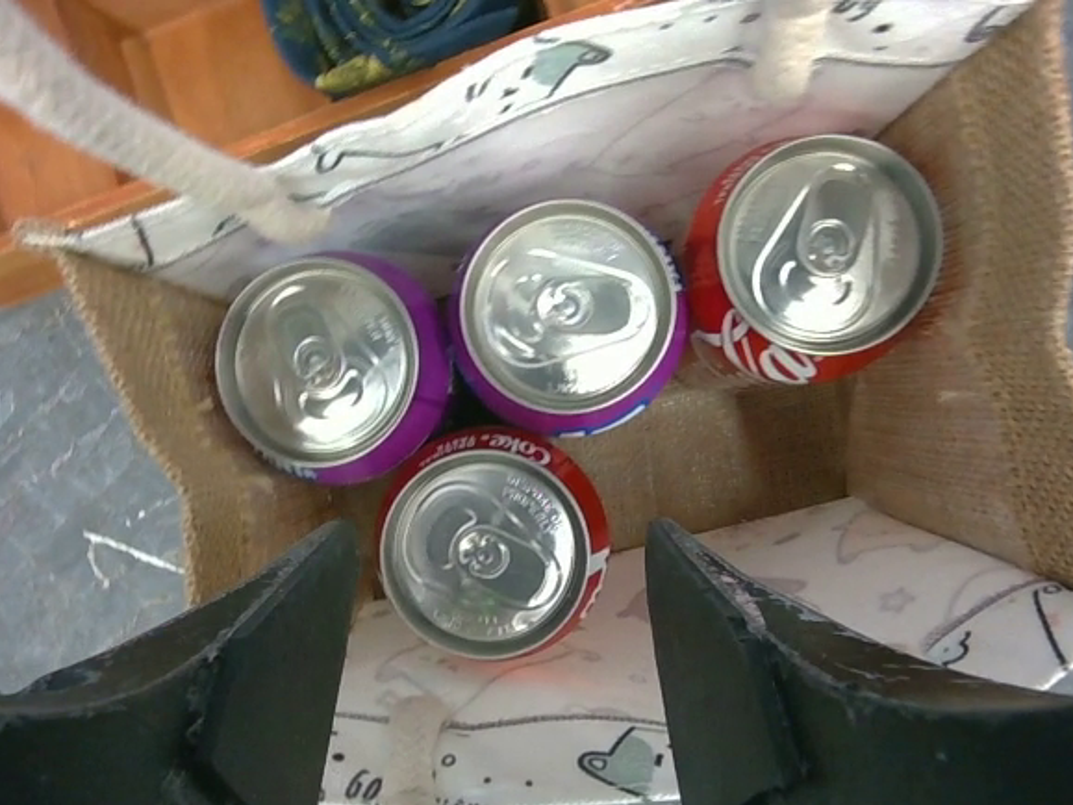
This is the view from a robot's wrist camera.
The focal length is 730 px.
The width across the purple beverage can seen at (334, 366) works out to 0.060 metres.
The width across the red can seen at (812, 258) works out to 0.060 metres.
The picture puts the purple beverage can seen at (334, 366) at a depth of 0.187 metres.
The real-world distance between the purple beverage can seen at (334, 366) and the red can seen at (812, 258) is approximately 0.123 metres.
